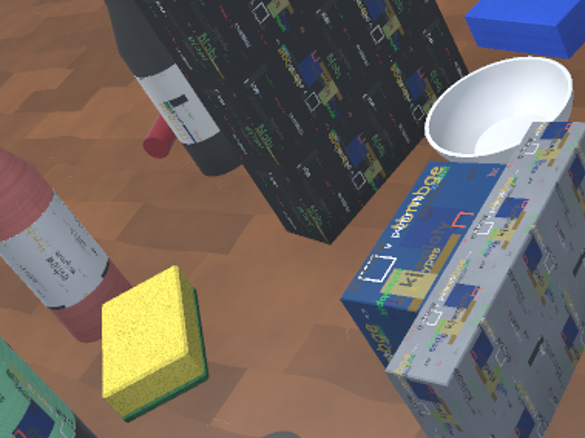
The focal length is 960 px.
Operator: What is the distance between the camera and the bowl at (497, 108)? Roughly is fine.
Robot: 28 in
Operator: In the actual world, the box at (537, 17) is how far from the bowl at (497, 108)? Roughly is fine.
Robot: 3 in
Operator: For this image, is the box at (537, 17) less than 48 in away from the camera? Return a boolean.
Robot: true
Operator: How far from the camera would you say point (351, 164) is? Roughly is fine.
Robot: 28 in
Operator: What's the distance from my viewpoint to point (62, 205)? Roughly is fine.
Robot: 28 in
Operator: Report the depth value at point (417, 59). Roughly is fine.
Robot: 29 in
Operator: Has point (301, 190) got more than 60 in of space between it and the camera? Return a boolean.
Robot: false
Operator: So how far is point (533, 68) from point (419, 47)? Roughly is fine.
Robot: 4 in
